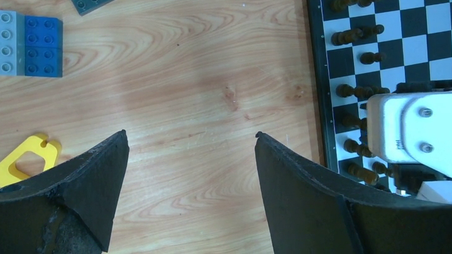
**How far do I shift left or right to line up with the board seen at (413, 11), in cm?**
28.2 centimeters right

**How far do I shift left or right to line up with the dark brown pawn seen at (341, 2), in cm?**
17.2 centimeters right

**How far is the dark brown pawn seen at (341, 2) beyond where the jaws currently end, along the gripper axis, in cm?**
21.0 centimeters

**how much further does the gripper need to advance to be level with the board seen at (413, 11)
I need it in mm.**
230 millimeters

